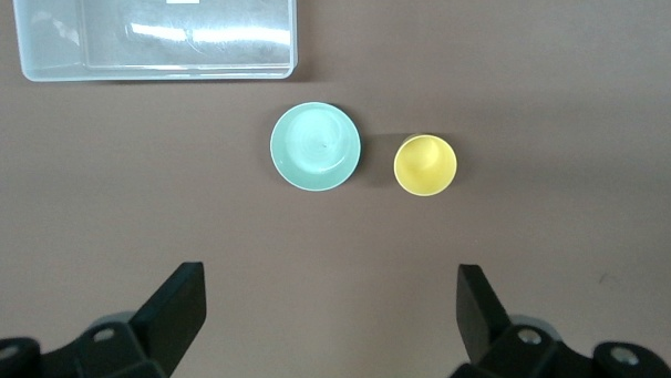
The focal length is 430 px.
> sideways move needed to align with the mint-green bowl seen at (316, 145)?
left 5.0 cm
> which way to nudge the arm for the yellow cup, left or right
right
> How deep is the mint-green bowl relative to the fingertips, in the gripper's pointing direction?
approximately 44.7 cm
